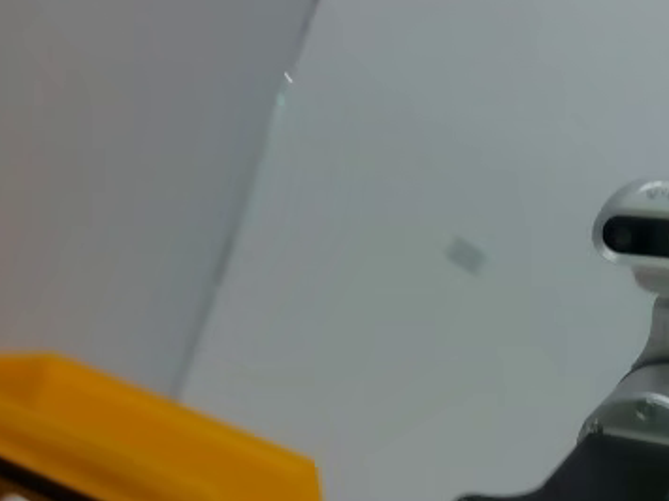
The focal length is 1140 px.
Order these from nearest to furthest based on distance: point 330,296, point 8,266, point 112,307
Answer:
point 8,266 → point 112,307 → point 330,296

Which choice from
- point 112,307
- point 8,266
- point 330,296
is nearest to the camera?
point 8,266

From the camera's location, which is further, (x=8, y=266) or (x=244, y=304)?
(x=244, y=304)

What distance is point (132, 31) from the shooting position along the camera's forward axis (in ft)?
2.494

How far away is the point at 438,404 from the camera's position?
0.942 meters

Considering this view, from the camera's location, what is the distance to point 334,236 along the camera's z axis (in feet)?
3.198

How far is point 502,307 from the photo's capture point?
931 mm

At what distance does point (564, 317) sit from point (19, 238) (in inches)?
17.01

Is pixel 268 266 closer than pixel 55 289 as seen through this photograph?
No

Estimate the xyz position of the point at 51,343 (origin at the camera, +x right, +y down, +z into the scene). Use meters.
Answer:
(-0.195, 0.065, 0.796)

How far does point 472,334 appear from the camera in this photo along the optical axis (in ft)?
3.074

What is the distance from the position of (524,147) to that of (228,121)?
9.40 inches

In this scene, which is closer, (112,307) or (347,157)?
(112,307)

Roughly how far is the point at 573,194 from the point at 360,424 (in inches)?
10.19

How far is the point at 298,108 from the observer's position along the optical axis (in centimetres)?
99.0

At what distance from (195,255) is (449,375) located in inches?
9.13

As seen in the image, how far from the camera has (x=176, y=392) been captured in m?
1.006

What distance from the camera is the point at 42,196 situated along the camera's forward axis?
73.0 cm

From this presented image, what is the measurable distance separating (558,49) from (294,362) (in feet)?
1.108

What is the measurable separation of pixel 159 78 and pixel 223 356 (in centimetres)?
28.5

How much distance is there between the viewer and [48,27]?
2.239 feet

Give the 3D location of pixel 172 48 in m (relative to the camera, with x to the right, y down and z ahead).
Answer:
(-0.112, -0.140, 0.811)

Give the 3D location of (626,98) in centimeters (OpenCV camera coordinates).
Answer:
(23.1, -12.0, 91.4)
